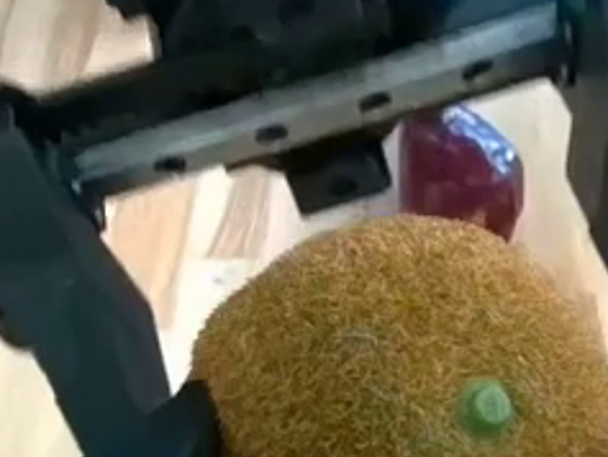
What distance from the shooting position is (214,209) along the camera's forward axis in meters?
0.478

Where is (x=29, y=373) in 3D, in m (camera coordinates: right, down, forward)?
(-0.131, 0.070, 0.403)

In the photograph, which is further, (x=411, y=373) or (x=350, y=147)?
(x=350, y=147)

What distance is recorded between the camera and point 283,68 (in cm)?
15.4

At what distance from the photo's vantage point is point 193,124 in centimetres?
15.6

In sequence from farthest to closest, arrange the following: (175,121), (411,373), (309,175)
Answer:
(309,175)
(175,121)
(411,373)

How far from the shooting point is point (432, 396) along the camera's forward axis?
0.082m

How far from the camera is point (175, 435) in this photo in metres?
0.088

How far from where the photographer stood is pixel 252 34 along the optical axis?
148mm

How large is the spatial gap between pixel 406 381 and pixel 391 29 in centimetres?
8.9

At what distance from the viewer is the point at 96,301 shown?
0.130 metres

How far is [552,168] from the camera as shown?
0.499 meters

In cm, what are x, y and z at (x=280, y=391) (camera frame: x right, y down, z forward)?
(-0.2, 1.7, 8.7)

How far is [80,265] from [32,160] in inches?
0.70

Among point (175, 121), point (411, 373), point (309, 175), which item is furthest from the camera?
point (309, 175)

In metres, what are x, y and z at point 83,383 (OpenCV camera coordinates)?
(-0.033, 0.023, 0.125)

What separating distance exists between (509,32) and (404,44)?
1.9 centimetres

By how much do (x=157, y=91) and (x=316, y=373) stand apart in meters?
0.083

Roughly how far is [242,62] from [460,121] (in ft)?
0.996

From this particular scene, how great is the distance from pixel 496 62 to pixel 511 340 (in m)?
0.082

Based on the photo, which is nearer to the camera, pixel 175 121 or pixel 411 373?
pixel 411 373

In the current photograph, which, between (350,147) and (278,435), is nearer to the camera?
(278,435)

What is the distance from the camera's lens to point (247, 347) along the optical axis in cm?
9.1
